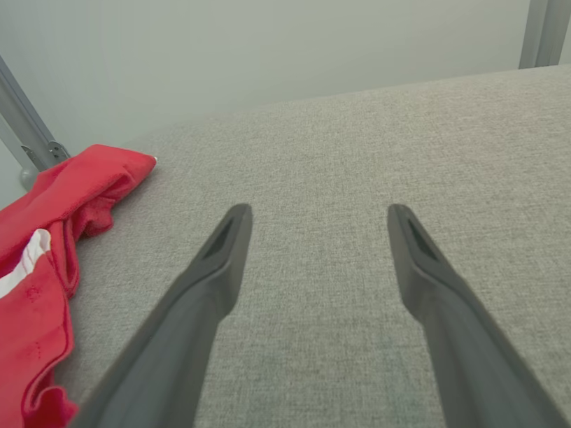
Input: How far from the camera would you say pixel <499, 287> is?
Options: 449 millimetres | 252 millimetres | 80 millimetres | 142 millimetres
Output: 142 millimetres
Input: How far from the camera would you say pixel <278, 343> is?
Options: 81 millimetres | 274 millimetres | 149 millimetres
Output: 149 millimetres
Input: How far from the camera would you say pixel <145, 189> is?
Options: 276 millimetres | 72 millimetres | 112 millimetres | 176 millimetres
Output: 276 millimetres
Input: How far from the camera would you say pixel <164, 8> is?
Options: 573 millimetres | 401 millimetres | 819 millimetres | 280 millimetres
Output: 573 millimetres
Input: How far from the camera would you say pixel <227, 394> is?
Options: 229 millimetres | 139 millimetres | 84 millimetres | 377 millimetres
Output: 139 millimetres
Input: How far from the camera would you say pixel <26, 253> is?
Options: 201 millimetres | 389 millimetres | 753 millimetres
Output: 201 millimetres
